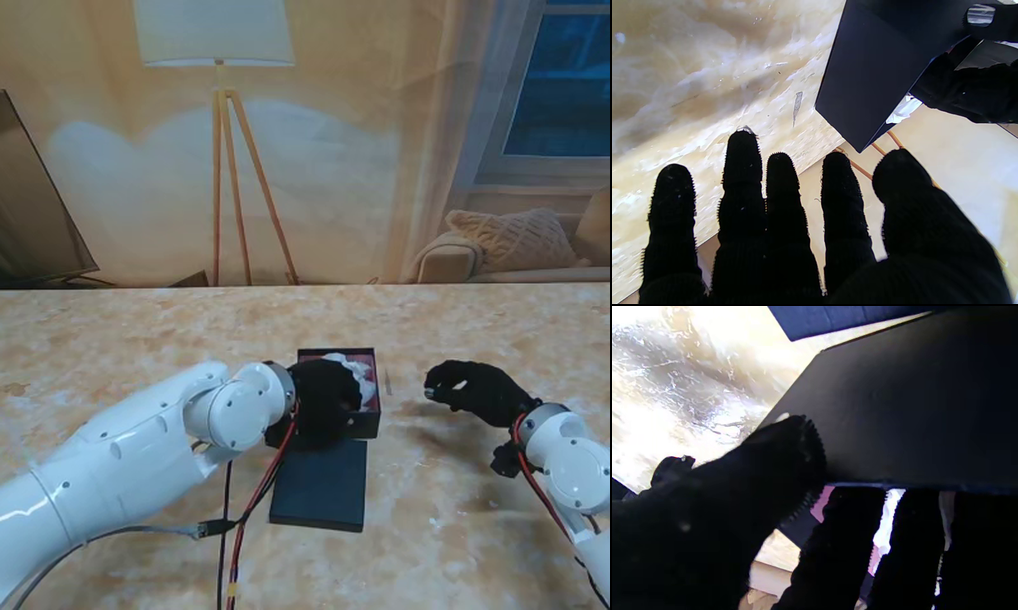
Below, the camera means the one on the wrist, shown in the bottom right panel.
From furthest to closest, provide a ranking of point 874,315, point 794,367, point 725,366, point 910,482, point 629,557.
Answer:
point 725,366 > point 794,367 > point 874,315 > point 910,482 > point 629,557

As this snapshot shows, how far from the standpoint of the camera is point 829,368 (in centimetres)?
15.9

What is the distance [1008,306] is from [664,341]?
20.6cm

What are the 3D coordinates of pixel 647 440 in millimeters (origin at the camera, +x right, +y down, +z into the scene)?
(-180, -18, 427)

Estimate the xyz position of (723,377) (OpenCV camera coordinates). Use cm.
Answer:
(-5.5, -4.9, 24.2)

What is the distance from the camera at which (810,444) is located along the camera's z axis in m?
0.097

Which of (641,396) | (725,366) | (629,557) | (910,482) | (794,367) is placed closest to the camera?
(629,557)

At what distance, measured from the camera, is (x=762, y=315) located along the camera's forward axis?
7.09 inches

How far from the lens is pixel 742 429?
0.935 feet

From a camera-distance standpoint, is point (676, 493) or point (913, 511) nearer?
point (676, 493)

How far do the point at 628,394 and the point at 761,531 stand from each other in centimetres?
31.5

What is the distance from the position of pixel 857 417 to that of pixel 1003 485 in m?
0.058

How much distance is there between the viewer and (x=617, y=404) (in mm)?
389

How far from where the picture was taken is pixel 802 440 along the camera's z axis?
0.310 feet

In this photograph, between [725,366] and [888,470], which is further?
[725,366]

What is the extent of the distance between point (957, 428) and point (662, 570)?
0.233ft

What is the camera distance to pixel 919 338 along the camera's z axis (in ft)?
0.406

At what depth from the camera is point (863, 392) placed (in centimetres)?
12.8

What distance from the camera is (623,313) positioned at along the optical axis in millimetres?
245

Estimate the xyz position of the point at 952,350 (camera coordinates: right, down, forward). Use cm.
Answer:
(4.1, -3.1, 10.7)

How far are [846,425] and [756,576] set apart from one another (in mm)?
613

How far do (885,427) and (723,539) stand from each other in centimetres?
5.8

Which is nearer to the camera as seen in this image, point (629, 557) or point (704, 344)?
point (629, 557)
